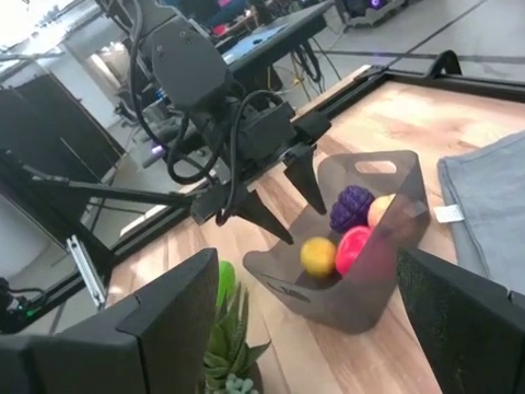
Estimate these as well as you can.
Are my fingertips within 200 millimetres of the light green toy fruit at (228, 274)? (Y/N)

N

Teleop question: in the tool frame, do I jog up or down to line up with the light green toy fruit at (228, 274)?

down

